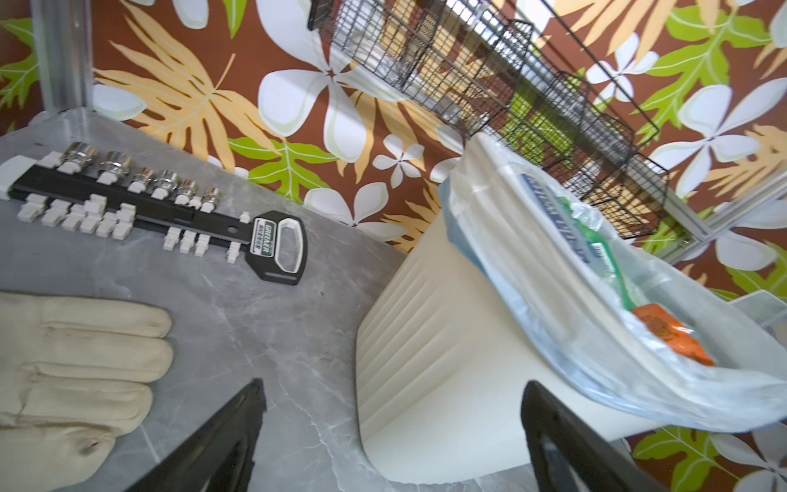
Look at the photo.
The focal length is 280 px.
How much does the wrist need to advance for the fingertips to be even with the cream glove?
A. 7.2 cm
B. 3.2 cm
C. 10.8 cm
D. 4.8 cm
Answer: C
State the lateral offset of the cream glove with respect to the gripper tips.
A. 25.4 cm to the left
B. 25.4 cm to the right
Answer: A
